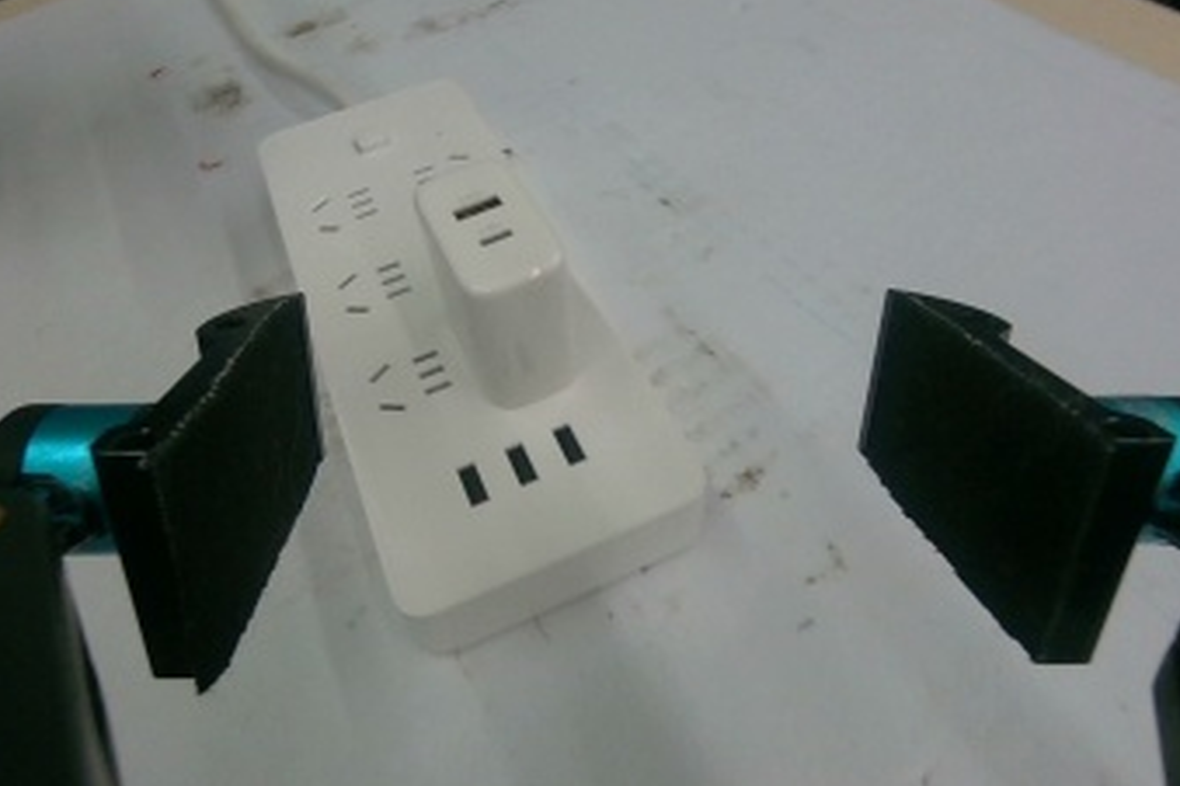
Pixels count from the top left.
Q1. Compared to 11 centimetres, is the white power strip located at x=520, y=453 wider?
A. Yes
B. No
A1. B.

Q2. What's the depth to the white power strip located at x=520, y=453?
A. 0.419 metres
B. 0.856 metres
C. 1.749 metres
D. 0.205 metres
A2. D.

